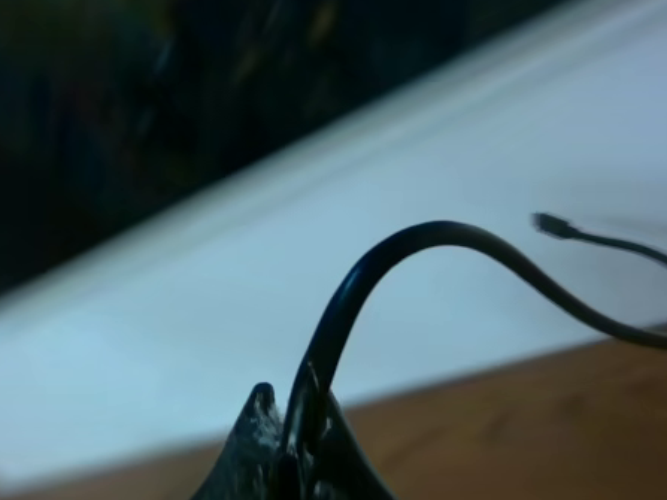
Q: Tell which is farther away: the surface at column 73, row 385 or the surface at column 126, row 176.
Options: the surface at column 126, row 176 | the surface at column 73, row 385
A: the surface at column 126, row 176
Q: Tell which is farther away: the surface at column 551, row 450 or the surface at column 133, row 445.
Options: the surface at column 551, row 450 | the surface at column 133, row 445
A: the surface at column 133, row 445
Q: Tell which is farther away: the surface at column 158, row 445 or the surface at column 18, row 179.
Options: the surface at column 18, row 179 | the surface at column 158, row 445
A: the surface at column 18, row 179
Q: I want to know how far the surface at column 118, row 70 is from the camera.
Options: 6076 millimetres | 1385 millimetres | 2901 millimetres
A: 1385 millimetres
